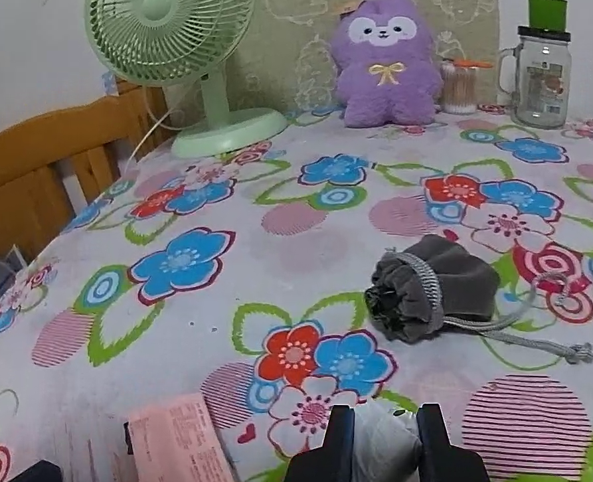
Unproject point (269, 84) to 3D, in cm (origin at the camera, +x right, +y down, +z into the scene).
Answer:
(-5.6, -26.7, 66.5)

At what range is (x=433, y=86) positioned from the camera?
0.507 meters

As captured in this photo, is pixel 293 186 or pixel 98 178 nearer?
pixel 293 186

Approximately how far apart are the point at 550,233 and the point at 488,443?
18.2 cm

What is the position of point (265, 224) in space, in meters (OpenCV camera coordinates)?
(-0.025, -0.014, 0.329)

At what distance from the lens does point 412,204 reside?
1.038 ft

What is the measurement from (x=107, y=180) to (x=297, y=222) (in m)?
0.602

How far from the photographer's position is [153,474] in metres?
0.139

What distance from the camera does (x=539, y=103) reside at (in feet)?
1.493

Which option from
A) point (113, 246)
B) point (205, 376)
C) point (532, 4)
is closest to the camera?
point (205, 376)

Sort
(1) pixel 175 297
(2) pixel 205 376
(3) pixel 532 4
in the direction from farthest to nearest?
(3) pixel 532 4 > (1) pixel 175 297 > (2) pixel 205 376

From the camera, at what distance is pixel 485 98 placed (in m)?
0.600

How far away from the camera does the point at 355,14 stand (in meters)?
0.531

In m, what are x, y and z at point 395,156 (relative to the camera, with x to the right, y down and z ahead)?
(0.101, -0.092, 0.420)

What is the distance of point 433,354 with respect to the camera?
183mm

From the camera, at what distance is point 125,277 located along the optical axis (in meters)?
0.306

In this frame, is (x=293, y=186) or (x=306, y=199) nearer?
(x=306, y=199)

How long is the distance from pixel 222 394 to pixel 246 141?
410mm

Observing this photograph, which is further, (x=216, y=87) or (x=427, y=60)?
(x=216, y=87)

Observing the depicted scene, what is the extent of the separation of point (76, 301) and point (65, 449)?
0.146 metres

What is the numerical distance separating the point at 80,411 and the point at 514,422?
0.737ft

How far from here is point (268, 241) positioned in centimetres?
30.6

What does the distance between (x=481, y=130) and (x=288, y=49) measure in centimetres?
34.1
